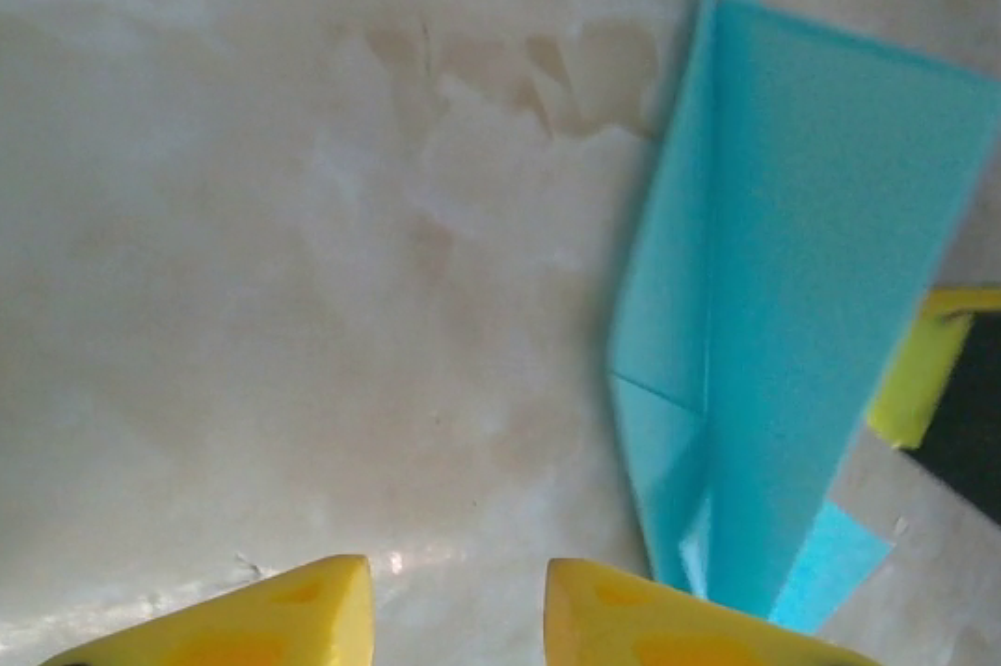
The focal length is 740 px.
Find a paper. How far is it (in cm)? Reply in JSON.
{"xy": [823, 157], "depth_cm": 16.2}
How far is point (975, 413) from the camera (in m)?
0.163
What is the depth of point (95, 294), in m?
0.116
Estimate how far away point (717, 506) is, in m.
0.193
